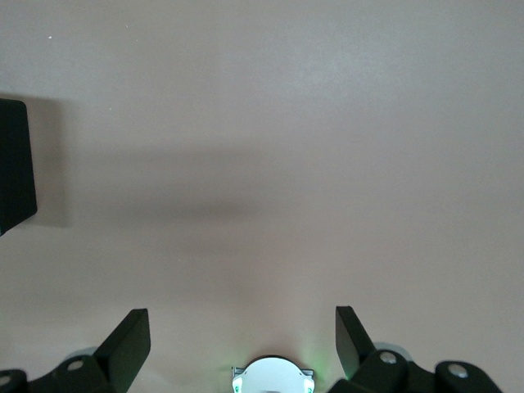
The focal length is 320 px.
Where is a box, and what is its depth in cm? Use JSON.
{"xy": [15, 164], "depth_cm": 56.8}
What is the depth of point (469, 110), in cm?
55.6
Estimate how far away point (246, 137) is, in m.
0.589
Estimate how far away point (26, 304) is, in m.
0.722
